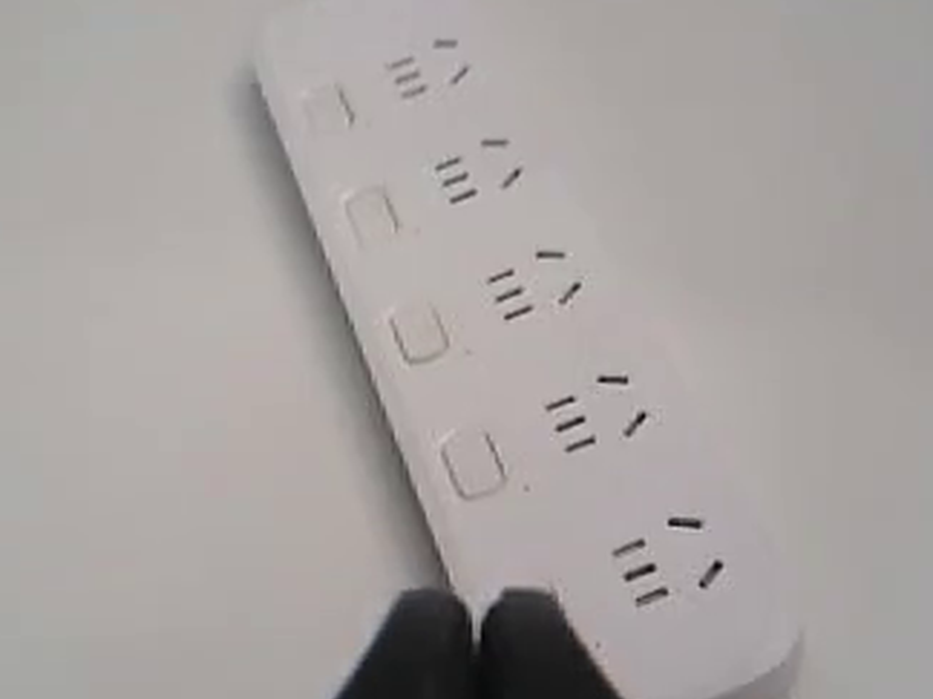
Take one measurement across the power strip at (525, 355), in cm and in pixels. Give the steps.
Physical span ~ 6.6 cm
Endpoints: (393, 424), (626, 304)
Apparent span = sqrt((626 - 393)**2 + (424 - 304)**2) = 262 px
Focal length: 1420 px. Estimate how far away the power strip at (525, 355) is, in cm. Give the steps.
Distance from the camera = focal length * physical span / apparent span = 1420 * 6.6 / 262 = 35.8 cm
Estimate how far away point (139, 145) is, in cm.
45.5
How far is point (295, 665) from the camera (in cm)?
35.4
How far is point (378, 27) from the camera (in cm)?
42.4
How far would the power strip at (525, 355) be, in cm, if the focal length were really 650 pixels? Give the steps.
Distance from the camera = focal length * physical span / apparent span = 650 * 6.6 / 262 = 16.4 cm
